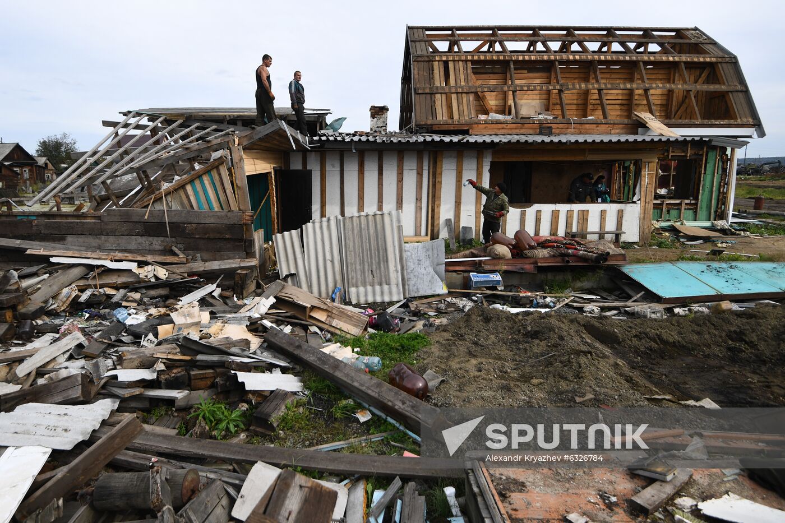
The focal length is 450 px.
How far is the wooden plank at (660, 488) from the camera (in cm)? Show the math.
Edge pixels: (634, 510), (691, 470)
Physical span ≈ 44.6 cm
Apparent span = √((691 − 634)² + (510 − 470)²) = 70 px
Depth = focal length × physical span / apparent span = 450 × 44.6 / 70 = 286.7 cm
